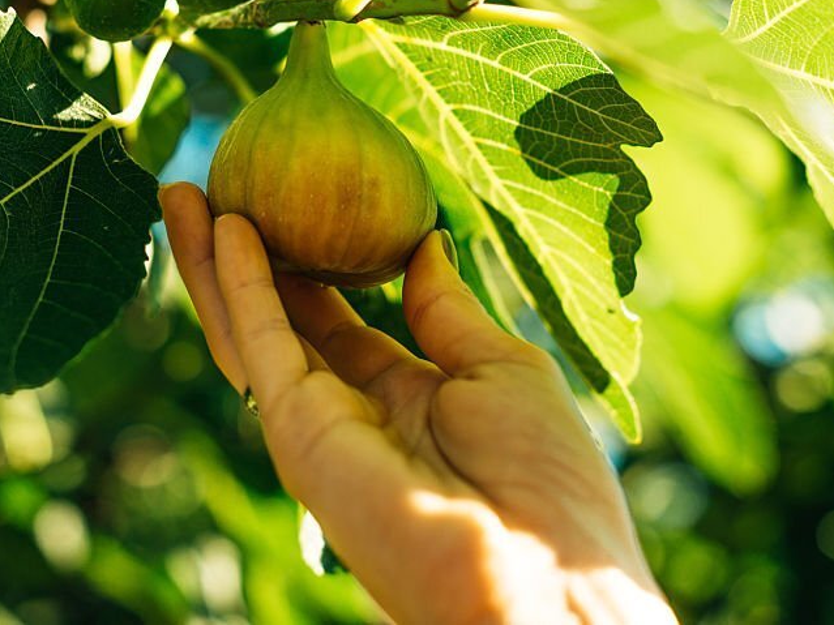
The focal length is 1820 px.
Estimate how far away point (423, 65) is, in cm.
54.1
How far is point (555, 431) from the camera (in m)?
0.502
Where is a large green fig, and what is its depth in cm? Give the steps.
Position in the image: (323, 176)
Endpoints: (269, 90), (392, 278)
Size in pixels = √((392 − 269)² + (278 − 90)²) = 225 px
Physical size ≈ 6.2 cm
Depth = focal length × physical size ÷ size in pixels = 1820 × 6.2 ÷ 225 = 50.2 cm
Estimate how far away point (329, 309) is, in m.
0.559
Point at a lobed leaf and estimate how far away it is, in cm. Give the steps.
Position in the image: (539, 171)
Endpoints: (462, 22), (634, 436)
Size in pixels = √((634 − 462)² + (436 − 22)²) = 448 px
Physical size ≈ 13.2 cm
Depth = focal length × physical size ÷ size in pixels = 1820 × 13.2 ÷ 448 = 53.6 cm
